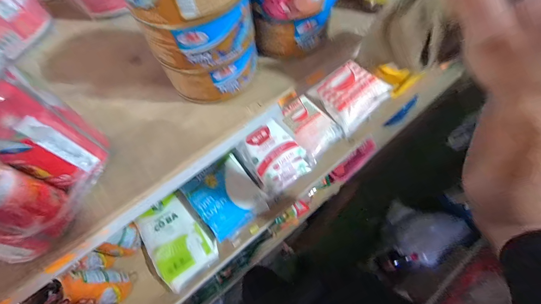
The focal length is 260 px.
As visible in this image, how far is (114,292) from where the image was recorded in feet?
1.67

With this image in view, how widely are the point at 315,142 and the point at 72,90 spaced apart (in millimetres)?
486

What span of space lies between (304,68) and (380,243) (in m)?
1.17

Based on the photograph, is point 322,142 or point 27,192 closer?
point 27,192

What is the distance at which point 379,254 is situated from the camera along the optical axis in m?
1.18

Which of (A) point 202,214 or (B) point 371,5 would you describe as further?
(A) point 202,214

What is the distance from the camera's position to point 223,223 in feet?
1.75

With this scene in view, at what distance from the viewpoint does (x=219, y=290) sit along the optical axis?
87.4 cm

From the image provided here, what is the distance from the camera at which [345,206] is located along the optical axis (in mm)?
1286

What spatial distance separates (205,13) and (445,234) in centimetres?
127.1

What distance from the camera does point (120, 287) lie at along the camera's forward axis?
52.5 centimetres

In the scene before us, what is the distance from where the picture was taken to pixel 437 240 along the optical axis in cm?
109.0

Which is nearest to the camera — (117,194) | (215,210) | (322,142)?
(117,194)

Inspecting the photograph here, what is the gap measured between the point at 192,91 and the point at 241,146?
0.37 metres

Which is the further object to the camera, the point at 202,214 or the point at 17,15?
the point at 202,214

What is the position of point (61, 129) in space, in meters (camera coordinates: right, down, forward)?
(-0.136, -0.015, 0.169)

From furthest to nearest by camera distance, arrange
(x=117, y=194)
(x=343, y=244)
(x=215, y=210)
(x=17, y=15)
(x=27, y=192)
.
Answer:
(x=343, y=244) → (x=215, y=210) → (x=17, y=15) → (x=117, y=194) → (x=27, y=192)

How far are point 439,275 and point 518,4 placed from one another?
3.983 feet

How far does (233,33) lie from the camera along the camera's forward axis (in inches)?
7.17

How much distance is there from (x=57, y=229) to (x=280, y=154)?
431 millimetres

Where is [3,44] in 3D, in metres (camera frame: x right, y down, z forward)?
(-0.260, -0.105, 0.252)

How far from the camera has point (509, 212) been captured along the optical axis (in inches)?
12.07

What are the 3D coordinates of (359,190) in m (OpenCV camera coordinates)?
(0.435, 0.190, 1.274)
